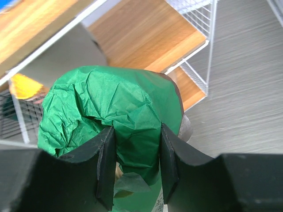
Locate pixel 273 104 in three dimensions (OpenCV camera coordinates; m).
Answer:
(0.330, -0.002, 0.429)

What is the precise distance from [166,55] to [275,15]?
0.444m

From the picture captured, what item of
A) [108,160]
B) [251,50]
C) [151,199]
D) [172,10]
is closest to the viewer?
[108,160]

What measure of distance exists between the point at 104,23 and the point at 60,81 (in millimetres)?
245

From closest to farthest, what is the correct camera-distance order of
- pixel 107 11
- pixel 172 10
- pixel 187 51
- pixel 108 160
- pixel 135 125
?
pixel 108 160, pixel 135 125, pixel 187 51, pixel 172 10, pixel 107 11

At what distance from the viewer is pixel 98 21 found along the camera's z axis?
34.5 cm

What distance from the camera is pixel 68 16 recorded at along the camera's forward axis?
0.424 feet

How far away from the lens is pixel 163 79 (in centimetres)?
16.0

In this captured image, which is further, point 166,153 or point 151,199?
point 151,199

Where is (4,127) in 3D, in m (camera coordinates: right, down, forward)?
(-0.560, 0.087, 0.698)

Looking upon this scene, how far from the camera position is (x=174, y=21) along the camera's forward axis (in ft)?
0.945

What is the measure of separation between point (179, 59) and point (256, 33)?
37.8cm

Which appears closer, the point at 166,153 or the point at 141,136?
the point at 166,153

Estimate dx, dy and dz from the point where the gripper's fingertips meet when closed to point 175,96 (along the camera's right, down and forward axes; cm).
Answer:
(3.5, -2.7, 1.7)

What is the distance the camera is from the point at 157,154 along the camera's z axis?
0.125 metres

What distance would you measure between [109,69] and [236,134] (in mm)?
415

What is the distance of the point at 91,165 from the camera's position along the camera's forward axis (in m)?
0.064

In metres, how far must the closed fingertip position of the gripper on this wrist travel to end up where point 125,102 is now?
0.036

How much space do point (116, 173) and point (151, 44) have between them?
0.229 m

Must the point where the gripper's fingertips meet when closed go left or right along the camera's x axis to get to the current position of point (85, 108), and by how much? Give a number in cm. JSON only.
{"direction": "left", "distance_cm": 3.9}

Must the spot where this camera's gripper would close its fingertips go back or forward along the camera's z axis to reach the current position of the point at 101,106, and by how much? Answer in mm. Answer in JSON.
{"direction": "back", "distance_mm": 26}

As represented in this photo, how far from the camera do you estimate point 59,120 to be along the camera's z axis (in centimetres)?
13.3

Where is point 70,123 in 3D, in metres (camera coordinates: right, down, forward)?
(-0.054, 0.013, 0.129)

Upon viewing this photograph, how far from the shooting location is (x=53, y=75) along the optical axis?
9.32 inches

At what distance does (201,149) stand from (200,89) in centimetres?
16.7

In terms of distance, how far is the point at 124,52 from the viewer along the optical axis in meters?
0.303
